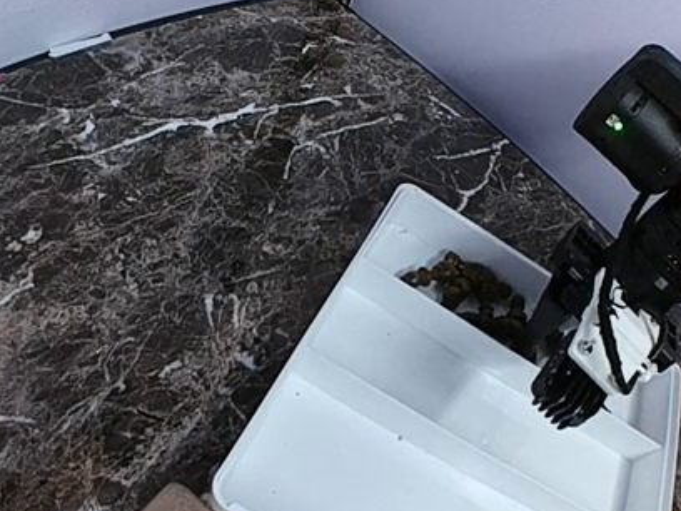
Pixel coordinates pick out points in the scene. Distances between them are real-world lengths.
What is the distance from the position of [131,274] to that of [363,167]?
8.51 inches

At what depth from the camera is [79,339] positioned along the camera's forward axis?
1.015 feet

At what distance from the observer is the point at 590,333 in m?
0.280

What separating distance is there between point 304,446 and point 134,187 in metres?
0.215

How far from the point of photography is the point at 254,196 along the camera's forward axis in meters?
0.419

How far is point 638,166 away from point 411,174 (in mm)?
245

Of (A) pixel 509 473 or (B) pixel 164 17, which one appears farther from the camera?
(B) pixel 164 17

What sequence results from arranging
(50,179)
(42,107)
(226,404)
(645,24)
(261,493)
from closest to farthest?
(261,493), (226,404), (50,179), (42,107), (645,24)

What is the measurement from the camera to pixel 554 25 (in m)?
0.567

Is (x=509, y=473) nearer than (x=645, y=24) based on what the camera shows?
Yes

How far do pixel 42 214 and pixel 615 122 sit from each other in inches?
13.85

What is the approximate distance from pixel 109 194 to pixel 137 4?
0.251 metres

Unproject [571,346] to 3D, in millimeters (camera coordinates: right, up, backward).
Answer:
(118, -46, -274)

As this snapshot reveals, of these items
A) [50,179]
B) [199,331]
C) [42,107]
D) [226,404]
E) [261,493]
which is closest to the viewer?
[261,493]

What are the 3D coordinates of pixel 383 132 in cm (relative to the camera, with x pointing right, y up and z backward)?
(3.8, 11.3, -51.9)

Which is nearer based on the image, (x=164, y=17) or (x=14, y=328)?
(x=14, y=328)

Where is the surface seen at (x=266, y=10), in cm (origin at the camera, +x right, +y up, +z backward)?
(-8.5, 26.8, -58.9)

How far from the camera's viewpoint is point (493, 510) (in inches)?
12.69

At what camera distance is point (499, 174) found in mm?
543

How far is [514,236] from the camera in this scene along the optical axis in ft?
1.620

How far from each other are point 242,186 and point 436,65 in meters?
0.375

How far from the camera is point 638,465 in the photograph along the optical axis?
0.371 metres

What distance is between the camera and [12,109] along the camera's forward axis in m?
0.394
